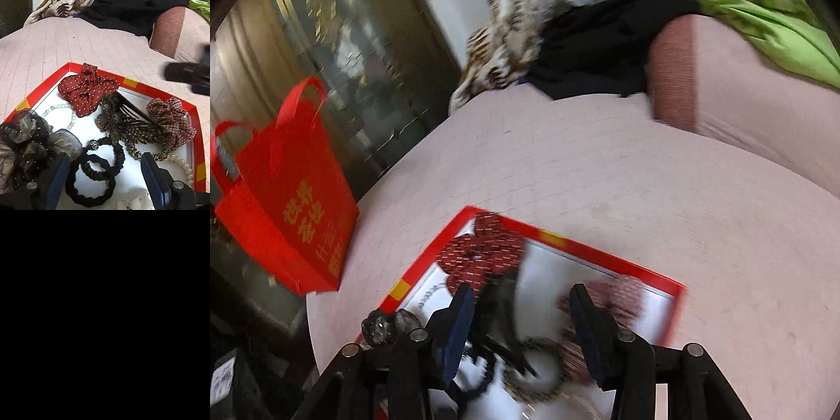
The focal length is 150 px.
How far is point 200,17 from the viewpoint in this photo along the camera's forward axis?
1.410 feet

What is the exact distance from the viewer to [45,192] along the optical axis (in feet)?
0.215

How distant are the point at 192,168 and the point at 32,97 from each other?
0.256 m

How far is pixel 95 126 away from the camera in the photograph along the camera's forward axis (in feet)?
0.677

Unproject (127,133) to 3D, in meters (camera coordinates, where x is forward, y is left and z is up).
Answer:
(0.180, -0.028, -0.034)

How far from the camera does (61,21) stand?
0.563 metres

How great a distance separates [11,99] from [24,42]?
0.943ft

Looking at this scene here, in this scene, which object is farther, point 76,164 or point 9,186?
point 76,164

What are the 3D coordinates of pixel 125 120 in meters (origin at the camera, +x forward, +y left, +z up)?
(0.182, -0.025, -0.019)

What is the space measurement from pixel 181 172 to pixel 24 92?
0.287 m

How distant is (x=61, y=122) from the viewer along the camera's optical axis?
0.204m

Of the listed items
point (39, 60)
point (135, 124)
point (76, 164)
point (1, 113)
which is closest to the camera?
point (76, 164)

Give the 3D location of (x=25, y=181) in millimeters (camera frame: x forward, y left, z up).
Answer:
(109, 72, -67)

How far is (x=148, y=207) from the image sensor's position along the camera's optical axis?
0.362ft

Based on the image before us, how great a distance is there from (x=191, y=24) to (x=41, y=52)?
51.3cm

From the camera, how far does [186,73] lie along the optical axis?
10.9cm

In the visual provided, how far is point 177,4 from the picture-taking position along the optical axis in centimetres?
46.5

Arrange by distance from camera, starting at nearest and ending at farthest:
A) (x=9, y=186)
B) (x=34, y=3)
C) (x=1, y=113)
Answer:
1. (x=9, y=186)
2. (x=1, y=113)
3. (x=34, y=3)

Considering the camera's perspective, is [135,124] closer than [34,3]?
Yes

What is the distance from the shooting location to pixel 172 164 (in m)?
0.179

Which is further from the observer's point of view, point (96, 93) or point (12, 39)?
point (12, 39)

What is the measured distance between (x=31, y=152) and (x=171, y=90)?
305mm

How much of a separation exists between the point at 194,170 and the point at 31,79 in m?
0.328
